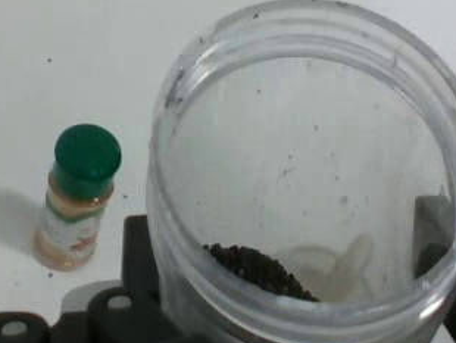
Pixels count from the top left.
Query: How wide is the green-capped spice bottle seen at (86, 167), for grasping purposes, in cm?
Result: 3.2 centimeters.
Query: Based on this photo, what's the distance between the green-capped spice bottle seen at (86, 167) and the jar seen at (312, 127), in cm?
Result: 28.6 centimeters.
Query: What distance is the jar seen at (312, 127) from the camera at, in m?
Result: 0.186 meters.
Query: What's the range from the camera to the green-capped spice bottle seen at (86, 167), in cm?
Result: 46.3 centimeters.
